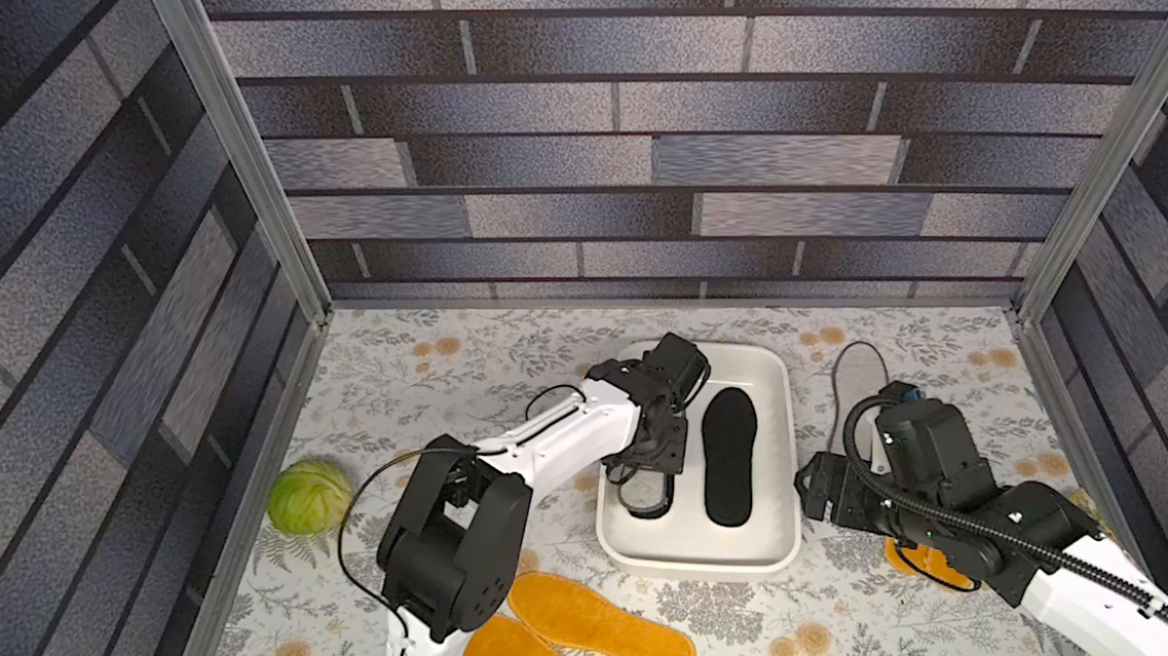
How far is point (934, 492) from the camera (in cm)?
58.0
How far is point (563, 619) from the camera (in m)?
0.89
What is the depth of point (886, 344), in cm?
118.9
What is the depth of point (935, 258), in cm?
121.6
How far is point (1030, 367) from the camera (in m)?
1.18
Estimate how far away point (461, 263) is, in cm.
121.5
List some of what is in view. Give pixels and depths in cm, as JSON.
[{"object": "orange fuzzy insole", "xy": [557, 611], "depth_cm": 89.9}, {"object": "black foam insole", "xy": [730, 418], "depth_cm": 108.0}, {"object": "green cabbage", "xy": [311, 495], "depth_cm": 91.7}, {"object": "black corrugated cable conduit", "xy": [944, 530], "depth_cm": 57.8}]
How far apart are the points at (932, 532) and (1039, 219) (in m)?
0.77
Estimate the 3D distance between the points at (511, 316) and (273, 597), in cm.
53.5
